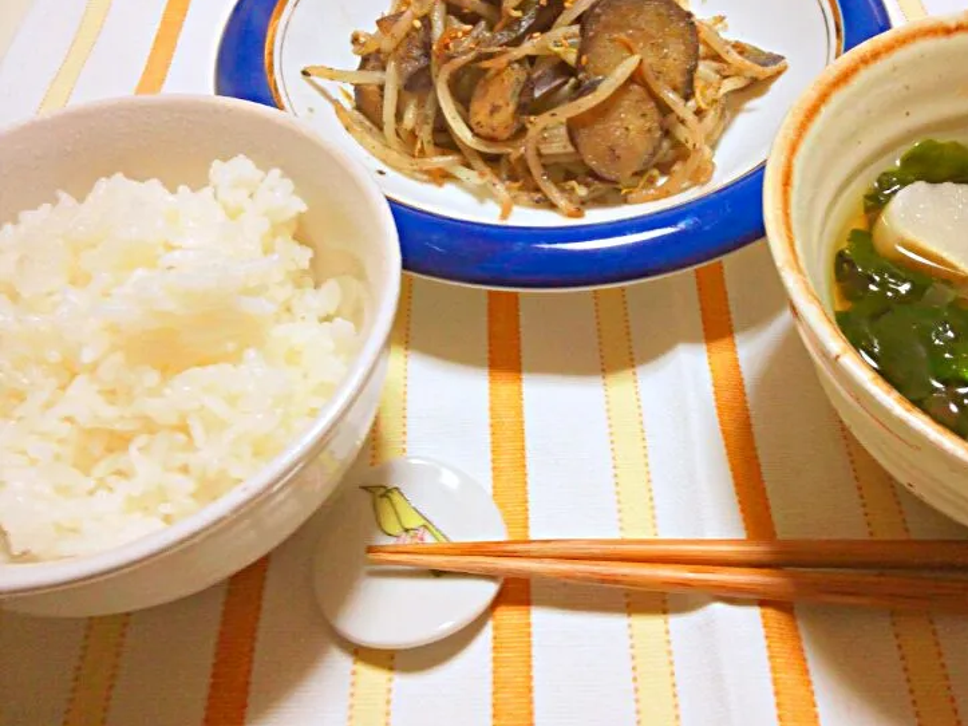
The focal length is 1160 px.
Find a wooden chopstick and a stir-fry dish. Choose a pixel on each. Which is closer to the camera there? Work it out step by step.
Wooden chopstick: at (750, 555), depth ≈ 30.9 cm
Stir-fry dish: at (544, 62), depth ≈ 42.0 cm
Comparison: 30.9 < 42.0
Closer: wooden chopstick
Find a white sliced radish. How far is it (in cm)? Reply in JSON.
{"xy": [945, 231], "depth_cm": 30.5}
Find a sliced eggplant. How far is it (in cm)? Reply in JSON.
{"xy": [640, 36], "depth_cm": 40.9}
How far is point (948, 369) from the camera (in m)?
0.287
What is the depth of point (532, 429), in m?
0.351
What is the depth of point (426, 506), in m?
0.329
